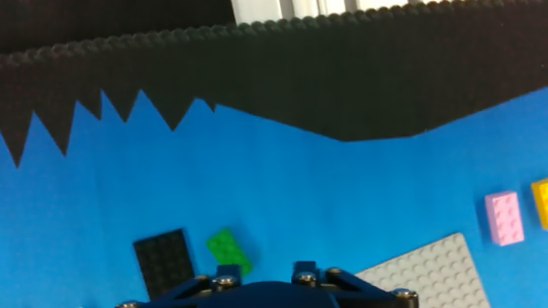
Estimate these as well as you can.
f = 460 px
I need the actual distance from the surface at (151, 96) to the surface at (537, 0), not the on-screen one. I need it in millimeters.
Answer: It's about 255 millimeters.
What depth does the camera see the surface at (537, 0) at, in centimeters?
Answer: Roughly 29.4 centimeters from the viewpoint.
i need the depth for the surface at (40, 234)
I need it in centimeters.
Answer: It's about 29.7 centimeters away.
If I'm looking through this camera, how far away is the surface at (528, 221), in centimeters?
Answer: It's about 30.7 centimeters away.
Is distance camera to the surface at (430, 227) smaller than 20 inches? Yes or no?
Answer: Yes.
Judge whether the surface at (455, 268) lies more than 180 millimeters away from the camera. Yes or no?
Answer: Yes.
